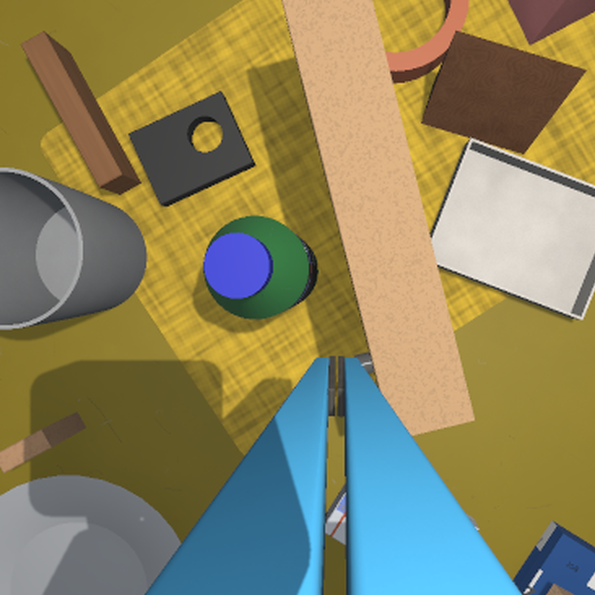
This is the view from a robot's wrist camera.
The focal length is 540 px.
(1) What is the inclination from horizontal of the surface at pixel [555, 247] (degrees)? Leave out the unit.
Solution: 0
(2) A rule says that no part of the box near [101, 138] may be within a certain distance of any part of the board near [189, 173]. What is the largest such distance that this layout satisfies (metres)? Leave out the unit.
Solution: 0.009
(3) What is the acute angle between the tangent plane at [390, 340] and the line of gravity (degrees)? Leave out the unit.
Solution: 90
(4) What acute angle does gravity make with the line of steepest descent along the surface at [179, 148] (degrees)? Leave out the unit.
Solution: 89
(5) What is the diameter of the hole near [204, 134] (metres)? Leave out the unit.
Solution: 0.025
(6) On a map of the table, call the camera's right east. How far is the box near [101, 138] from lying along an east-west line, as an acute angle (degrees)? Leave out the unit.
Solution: 62
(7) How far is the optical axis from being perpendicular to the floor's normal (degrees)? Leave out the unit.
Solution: 84
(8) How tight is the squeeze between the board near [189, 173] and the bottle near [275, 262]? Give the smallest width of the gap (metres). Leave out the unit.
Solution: 0.050
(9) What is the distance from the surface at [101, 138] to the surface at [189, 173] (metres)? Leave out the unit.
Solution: 0.060
